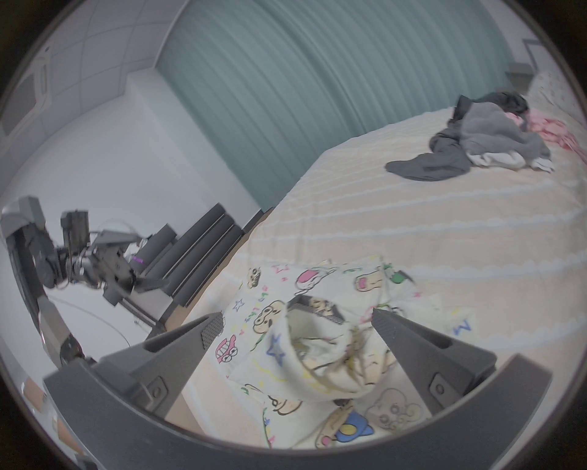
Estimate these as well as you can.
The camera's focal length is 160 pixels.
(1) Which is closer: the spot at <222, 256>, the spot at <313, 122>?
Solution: spot at <313, 122>
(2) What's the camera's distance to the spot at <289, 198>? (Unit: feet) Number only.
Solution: 2.3
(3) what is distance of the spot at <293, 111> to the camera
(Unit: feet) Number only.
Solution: 4.1
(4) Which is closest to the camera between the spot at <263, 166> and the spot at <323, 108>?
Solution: spot at <323, 108>
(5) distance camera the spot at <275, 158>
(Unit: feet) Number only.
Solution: 5.6
